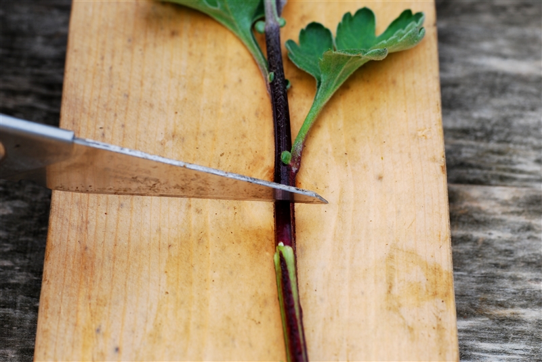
<question>Sanity check: how long is the lobed green leaf at pixel (x=345, y=57) really?</question>
<answer>46mm or so.</answer>
